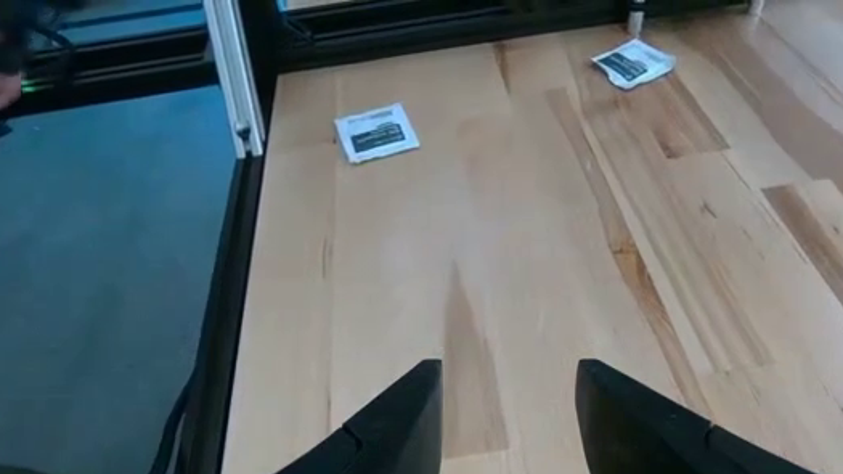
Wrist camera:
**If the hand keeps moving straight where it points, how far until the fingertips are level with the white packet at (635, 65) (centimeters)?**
33.9

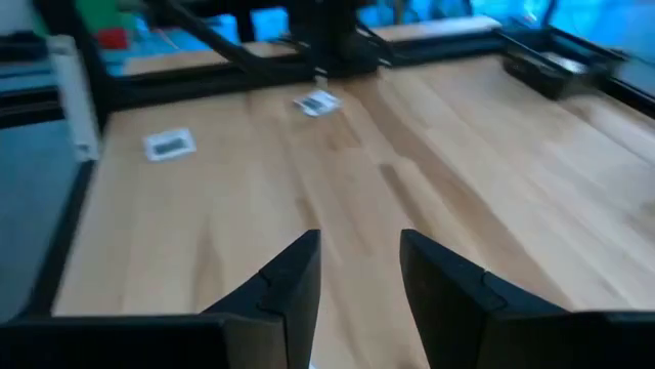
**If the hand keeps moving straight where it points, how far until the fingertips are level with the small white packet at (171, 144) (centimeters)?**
30.9

